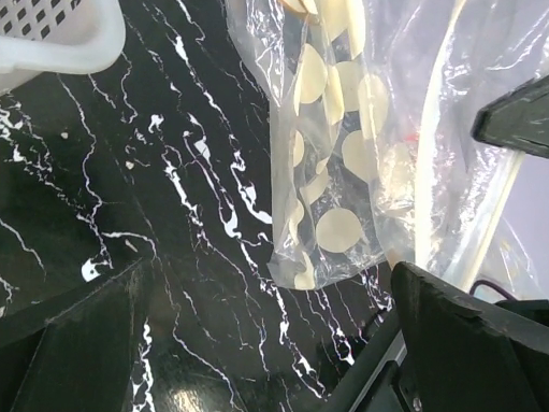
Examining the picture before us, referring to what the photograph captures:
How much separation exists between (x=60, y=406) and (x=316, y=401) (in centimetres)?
31.5

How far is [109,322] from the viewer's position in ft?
0.368

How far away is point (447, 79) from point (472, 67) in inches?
0.43

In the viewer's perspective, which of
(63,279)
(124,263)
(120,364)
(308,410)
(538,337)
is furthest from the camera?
(308,410)

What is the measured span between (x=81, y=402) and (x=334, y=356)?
13.31 inches

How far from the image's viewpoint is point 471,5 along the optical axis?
0.172m

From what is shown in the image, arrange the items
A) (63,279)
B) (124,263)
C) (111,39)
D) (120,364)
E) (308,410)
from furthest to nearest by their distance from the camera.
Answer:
(308,410) → (124,263) → (63,279) → (111,39) → (120,364)

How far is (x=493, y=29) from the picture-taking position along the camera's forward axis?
6.82 inches

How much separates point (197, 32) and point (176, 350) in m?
0.320

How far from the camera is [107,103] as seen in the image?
32.8 cm

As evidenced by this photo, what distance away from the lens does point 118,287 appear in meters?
0.119

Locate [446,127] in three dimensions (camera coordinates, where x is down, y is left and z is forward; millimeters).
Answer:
(-34, -75, 183)

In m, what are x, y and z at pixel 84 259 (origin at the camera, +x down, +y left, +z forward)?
(0.035, 0.122, 0.268)

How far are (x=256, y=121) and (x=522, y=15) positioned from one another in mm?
311

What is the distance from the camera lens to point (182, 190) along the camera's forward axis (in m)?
0.347

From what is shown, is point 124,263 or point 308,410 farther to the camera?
point 308,410

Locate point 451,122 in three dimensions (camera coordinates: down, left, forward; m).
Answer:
(-0.036, -0.077, 0.182)

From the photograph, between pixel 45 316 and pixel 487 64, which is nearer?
pixel 45 316

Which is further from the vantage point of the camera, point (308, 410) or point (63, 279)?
point (308, 410)

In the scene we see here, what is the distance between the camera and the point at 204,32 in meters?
0.452

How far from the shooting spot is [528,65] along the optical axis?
173 mm

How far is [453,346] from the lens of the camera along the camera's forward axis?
9.7 cm

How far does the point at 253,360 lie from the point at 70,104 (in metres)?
0.237
